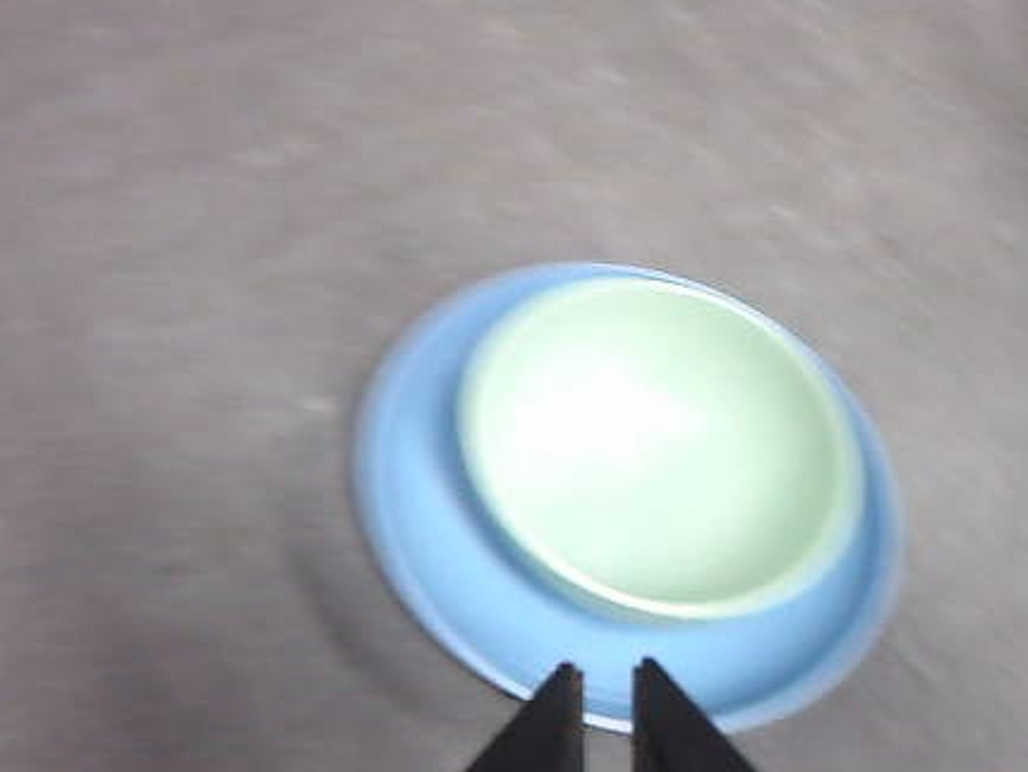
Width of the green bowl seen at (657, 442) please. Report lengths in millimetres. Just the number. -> 146
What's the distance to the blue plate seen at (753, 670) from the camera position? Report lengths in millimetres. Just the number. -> 385
